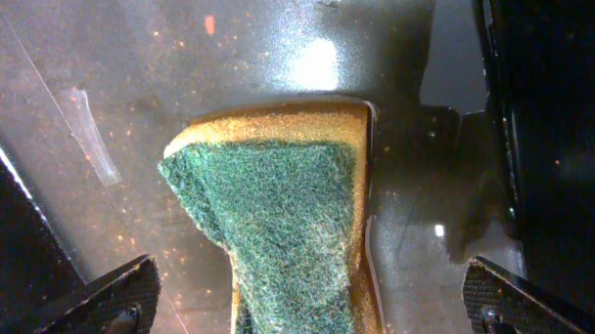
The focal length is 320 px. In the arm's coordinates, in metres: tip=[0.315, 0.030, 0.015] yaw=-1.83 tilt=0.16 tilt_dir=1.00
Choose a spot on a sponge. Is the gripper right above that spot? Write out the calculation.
Sponge: pixel (264, 166)
Spot straight below the gripper: (311, 266)
Error right in the picture ~ -0.012 m
Error up in the picture ~ 0.033 m
Picture right, in the arm's axes = (cos(yaw), sin(yaw)) = (cos(-1.83), sin(-1.83)) = (-0.256, -0.967)
Picture up, in the arm's axes = (-sin(yaw), cos(yaw)) = (0.967, -0.256)
Move = error right * picture right + error up * picture up = -0.012 * (-0.256, -0.967) + 0.033 * (0.967, -0.256) = (0.035, 0.003) m
New position = tip + move = (0.315, 0.030) + (0.035, 0.003) = (0.350, 0.033) m
Length of the move = sqrt(0.035**2 + 0.003**2) = 0.035 m
Lined up (within 0.02 m)? 0.035 >= 0.02, so no
